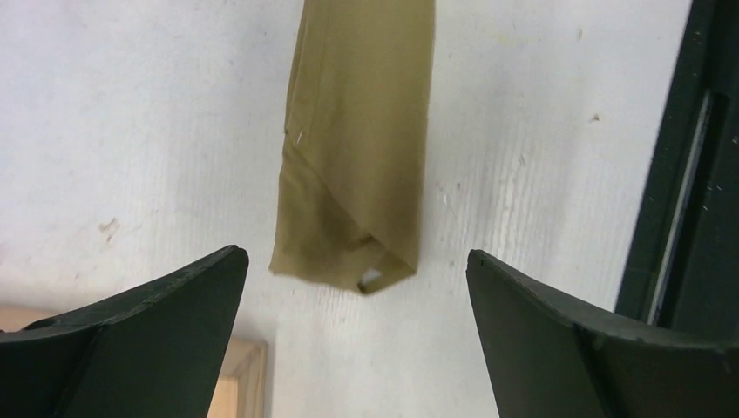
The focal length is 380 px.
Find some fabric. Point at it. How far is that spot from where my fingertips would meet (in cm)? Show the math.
Where the fingertips would meet: at (354, 256), depth ≈ 14.9 cm
Fabric: at (347, 235), depth ≈ 24.4 cm
Forward = object depth − fingertip depth = 24.4 − 14.9 = 9.5 cm
Right of the fingertips ≈ -0.8 cm
Down from the fingertips ≈ -0.3 cm
Distance = √(forward² + right² + down²) = √(9.5² + (-0.8)² + (-0.3)²) = 9.5 cm
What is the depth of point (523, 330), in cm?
9.4
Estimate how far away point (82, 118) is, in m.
0.258
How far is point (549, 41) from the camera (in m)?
0.223
